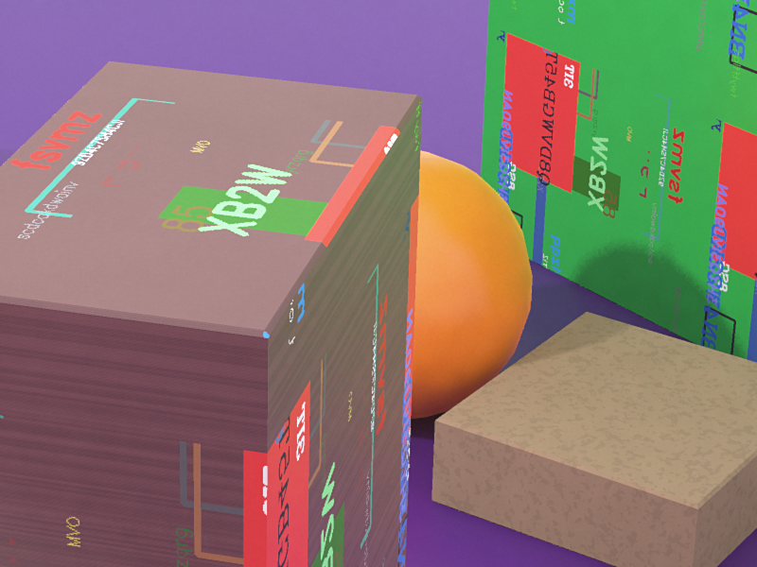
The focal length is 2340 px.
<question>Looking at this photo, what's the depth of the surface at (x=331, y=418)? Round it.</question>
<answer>It's 38 cm away.</answer>
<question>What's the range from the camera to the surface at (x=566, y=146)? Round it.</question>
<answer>72 cm from the camera.</answer>
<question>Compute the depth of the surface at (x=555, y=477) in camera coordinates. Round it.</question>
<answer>Its depth is about 58 cm.</answer>
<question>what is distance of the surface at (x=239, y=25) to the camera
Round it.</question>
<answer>It's about 95 cm away.</answer>
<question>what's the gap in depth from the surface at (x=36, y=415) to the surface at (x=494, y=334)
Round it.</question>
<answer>27 cm behind.</answer>
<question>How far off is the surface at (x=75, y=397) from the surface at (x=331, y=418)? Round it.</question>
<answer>About 5 cm.</answer>
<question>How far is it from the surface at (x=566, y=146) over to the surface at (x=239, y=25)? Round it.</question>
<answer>About 26 cm apart.</answer>
